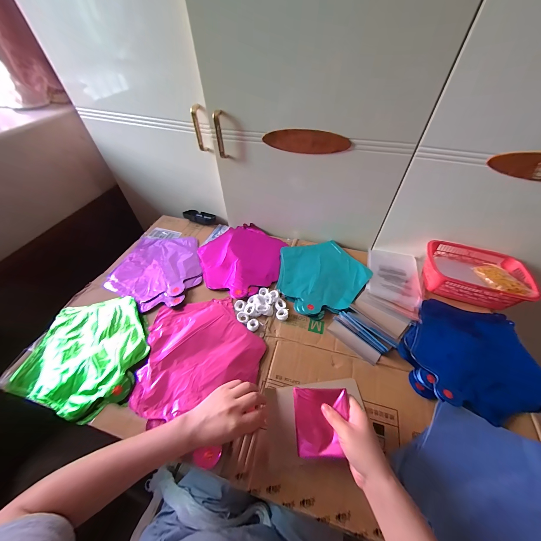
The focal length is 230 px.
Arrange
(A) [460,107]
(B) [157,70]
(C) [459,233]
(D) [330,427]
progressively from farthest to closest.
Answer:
1. (B) [157,70]
2. (C) [459,233]
3. (A) [460,107]
4. (D) [330,427]

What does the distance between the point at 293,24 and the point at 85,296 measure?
0.834 m

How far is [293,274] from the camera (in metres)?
0.609

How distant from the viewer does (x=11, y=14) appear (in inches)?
31.08

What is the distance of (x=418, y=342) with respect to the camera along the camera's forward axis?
1.574ft

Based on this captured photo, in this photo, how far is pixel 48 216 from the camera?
3.031 ft

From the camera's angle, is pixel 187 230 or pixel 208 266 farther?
pixel 187 230

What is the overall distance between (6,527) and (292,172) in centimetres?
74.1

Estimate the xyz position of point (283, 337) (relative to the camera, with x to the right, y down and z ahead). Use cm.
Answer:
(2.8, 14.7, 50.2)

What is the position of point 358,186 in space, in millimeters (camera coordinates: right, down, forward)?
(249, -236, 648)

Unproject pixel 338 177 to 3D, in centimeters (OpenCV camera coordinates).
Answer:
(18.9, -26.0, 64.0)

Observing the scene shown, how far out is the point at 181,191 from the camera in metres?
1.266

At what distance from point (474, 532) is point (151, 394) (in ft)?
1.720

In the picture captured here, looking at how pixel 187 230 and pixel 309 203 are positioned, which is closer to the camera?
pixel 309 203

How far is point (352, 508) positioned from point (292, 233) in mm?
599

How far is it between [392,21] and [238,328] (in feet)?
2.517

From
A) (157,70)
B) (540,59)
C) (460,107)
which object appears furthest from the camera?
(157,70)

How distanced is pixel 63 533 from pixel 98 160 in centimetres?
124.0

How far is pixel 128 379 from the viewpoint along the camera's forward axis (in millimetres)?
436

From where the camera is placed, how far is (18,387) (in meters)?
0.445

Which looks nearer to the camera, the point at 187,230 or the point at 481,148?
the point at 481,148

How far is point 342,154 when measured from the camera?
0.609 metres

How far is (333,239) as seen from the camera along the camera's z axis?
71.1 centimetres
